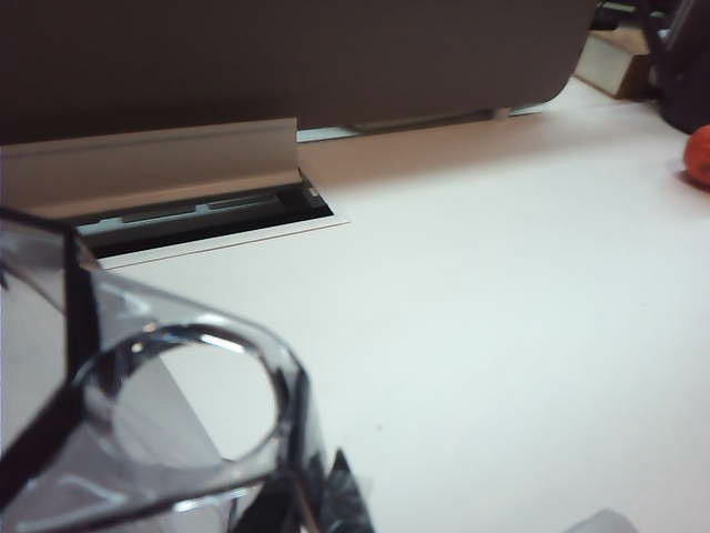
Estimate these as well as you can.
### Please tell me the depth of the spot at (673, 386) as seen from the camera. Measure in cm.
~37.8 centimeters

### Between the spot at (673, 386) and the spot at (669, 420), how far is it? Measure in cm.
~3.5 centimeters

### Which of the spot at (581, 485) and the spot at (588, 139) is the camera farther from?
The spot at (588, 139)

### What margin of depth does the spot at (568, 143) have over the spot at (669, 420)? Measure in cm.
~34.9 centimeters

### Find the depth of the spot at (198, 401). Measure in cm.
~31.9 centimeters

